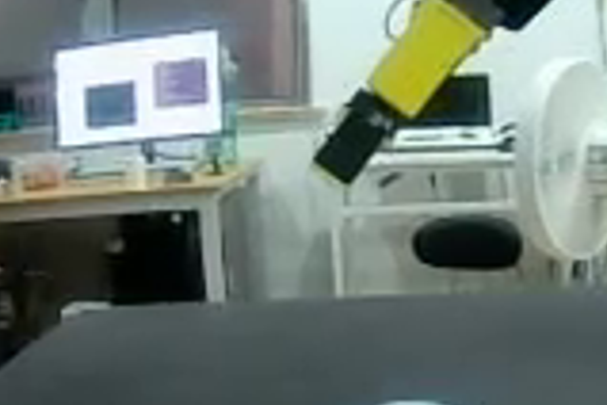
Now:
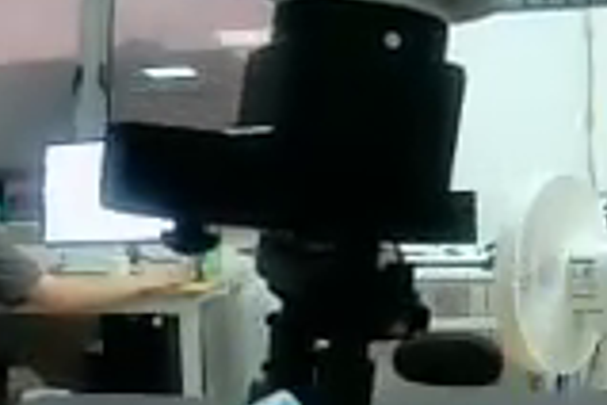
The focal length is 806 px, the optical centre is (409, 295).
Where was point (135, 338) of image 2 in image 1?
[155, 236]
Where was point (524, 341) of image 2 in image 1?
[544, 228]
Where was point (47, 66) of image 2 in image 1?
out of view
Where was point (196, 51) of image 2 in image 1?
out of view
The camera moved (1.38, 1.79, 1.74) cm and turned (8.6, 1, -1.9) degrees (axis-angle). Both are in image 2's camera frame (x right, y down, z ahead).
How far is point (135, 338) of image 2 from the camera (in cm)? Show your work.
In image 1: (155, 236)
Lens distortion: too large to triangulate
Depth by eye ≈ 220.2 cm
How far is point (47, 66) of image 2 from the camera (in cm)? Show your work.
In image 1: out of view, so can't triangulate
Depth by eye ≈ 289.4 cm
